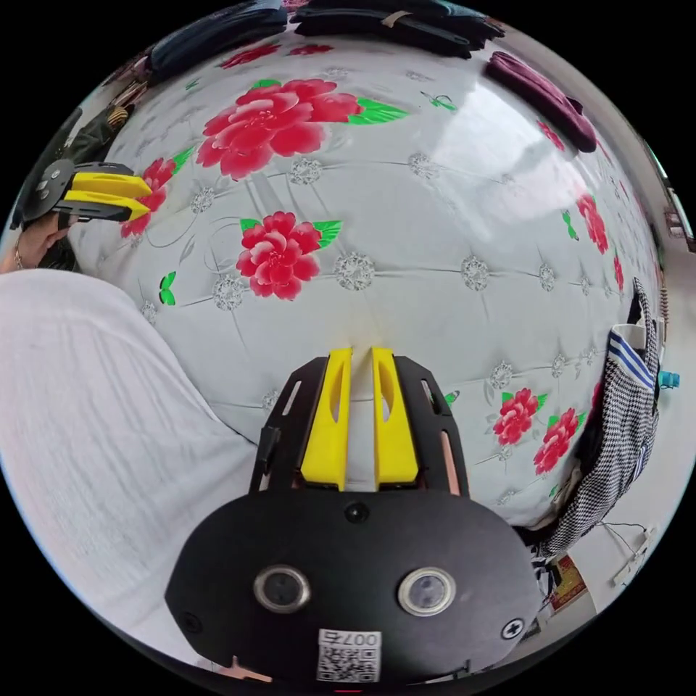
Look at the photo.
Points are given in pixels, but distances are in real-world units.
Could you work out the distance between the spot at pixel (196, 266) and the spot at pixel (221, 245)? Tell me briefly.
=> Just about 3.6 centimeters.
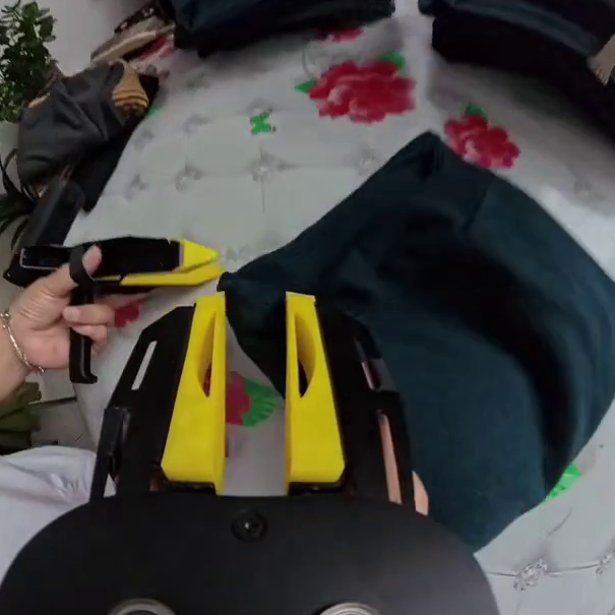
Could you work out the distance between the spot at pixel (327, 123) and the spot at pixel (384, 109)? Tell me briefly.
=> Just about 6.9 centimeters.
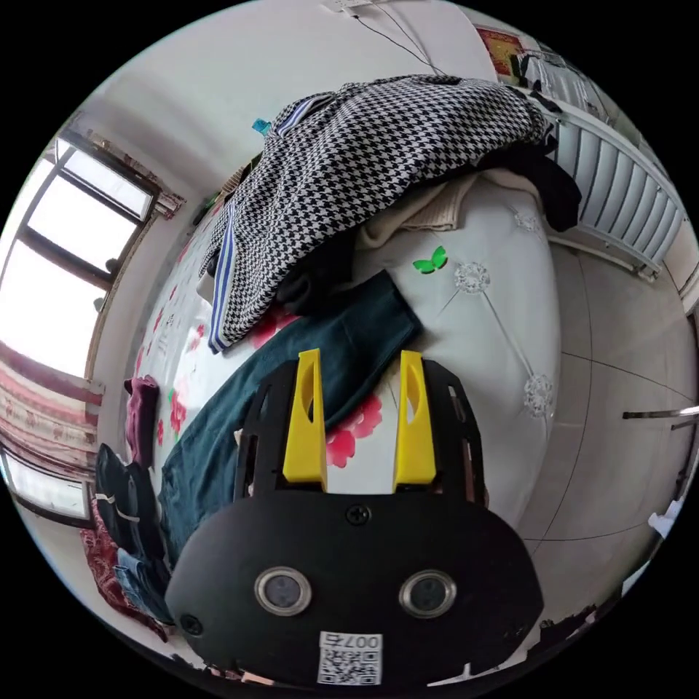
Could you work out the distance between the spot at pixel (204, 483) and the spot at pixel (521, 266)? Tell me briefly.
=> Just about 52.4 centimeters.
